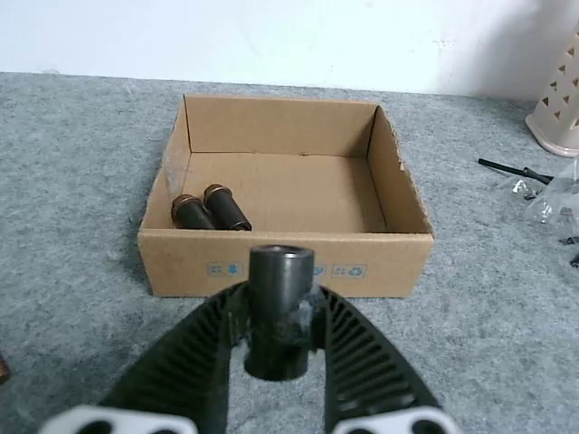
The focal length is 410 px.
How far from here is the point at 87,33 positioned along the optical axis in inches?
15.45

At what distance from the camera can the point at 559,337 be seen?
0.23m

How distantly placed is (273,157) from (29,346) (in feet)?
0.69

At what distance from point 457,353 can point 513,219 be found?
0.445 feet

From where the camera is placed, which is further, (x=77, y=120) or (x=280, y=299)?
(x=77, y=120)

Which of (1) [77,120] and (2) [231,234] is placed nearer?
(2) [231,234]

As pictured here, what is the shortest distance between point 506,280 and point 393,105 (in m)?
0.23

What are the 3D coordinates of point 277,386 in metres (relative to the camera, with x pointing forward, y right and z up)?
(0.199, -0.011, -0.082)

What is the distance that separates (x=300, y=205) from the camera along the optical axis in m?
0.30

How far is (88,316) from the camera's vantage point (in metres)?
0.22

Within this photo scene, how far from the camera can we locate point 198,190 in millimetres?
300

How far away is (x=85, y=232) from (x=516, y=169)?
33.6 centimetres

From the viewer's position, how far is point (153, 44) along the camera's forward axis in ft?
1.32

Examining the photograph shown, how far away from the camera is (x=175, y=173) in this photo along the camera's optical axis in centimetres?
27.3

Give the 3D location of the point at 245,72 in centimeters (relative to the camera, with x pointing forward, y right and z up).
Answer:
(42.8, -5.8, 15.1)

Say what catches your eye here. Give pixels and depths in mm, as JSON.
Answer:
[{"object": "brown cardboard box", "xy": [380, 268], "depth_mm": 223}, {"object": "black cylindrical sleeve", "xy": [281, 262], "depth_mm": 117}]

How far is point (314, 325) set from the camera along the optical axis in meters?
0.12

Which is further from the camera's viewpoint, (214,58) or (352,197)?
(214,58)
